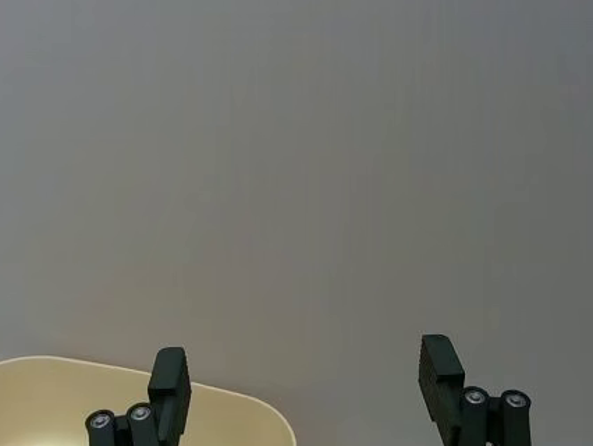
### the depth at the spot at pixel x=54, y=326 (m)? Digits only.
0.392

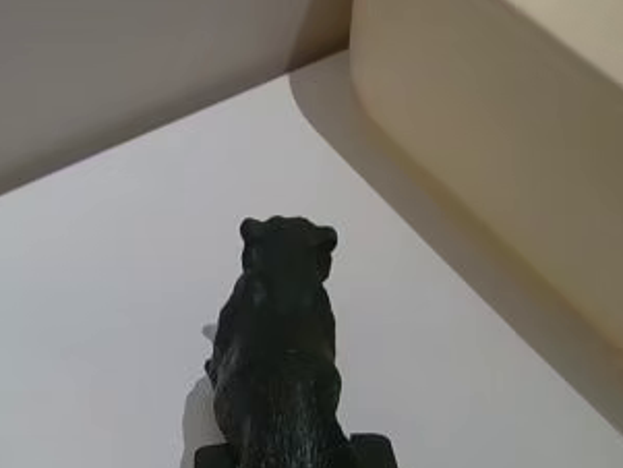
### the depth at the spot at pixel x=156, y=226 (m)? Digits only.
0.247

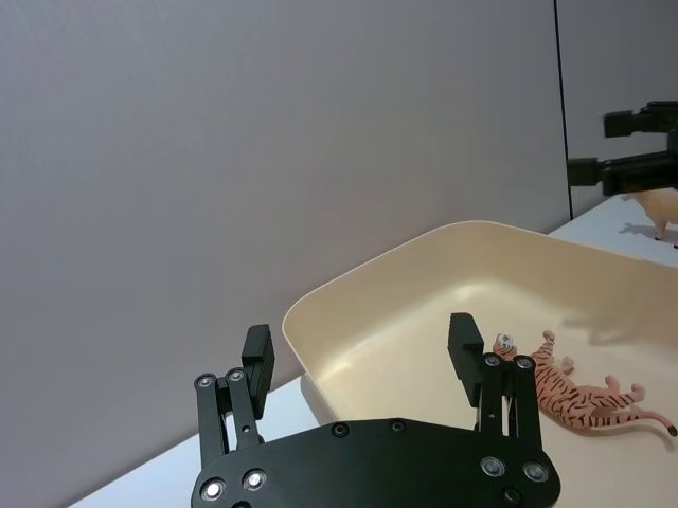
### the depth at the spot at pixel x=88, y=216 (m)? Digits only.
0.302

